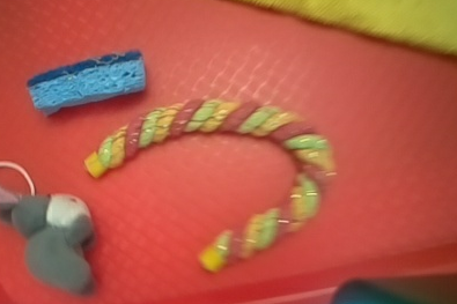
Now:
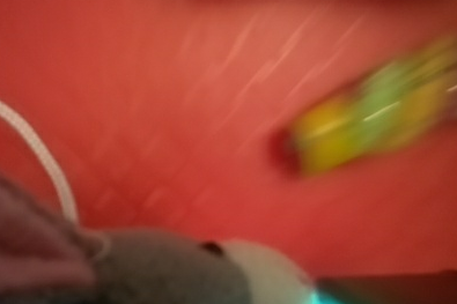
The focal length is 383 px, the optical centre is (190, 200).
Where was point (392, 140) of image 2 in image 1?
[116, 156]
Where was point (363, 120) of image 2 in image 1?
[105, 152]
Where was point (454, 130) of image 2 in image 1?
[161, 148]
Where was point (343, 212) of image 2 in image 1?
[123, 185]
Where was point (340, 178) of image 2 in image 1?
[120, 173]
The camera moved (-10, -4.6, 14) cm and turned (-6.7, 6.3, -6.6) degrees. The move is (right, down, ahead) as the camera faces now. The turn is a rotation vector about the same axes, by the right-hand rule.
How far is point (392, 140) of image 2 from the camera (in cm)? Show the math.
Match in image 1: (116, 156)
Lens distortion: too large to triangulate
Estimated depth ≈ 7.1 cm
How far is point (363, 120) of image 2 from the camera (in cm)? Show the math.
Match in image 1: (105, 152)
Lens distortion: small
Without the rotation = (105, 152) rotated by (6.7, -6.3, 6.6) degrees = (66, 91)
Disparity in x = 66 - 363 = -297 px
Pixels from centre = 66 - 190 = -124 px
Depth = (focal length × move right - pixels from centre × move ahead) / disparity = (383 × (-10) - (-124) × 14) / (-297) = (-3830 - (-1736)) / (-297) = -2094 / (-297) = 7.1 cm
